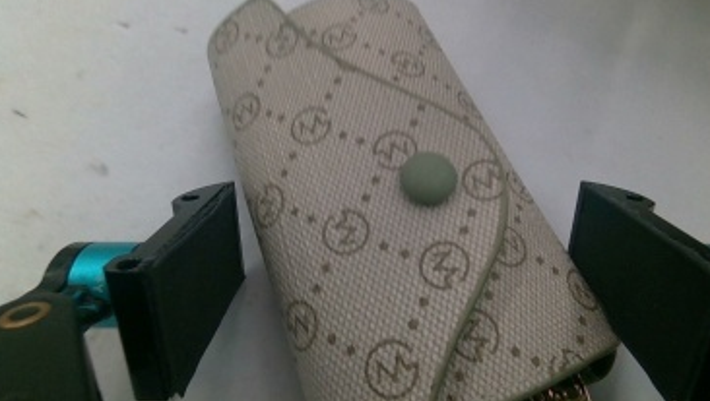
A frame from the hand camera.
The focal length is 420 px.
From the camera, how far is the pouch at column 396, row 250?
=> 7 centimetres.
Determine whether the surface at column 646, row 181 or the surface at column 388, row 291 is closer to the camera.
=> The surface at column 388, row 291.
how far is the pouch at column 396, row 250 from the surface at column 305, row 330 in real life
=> 2 centimetres.
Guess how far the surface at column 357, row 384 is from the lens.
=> 7 centimetres.
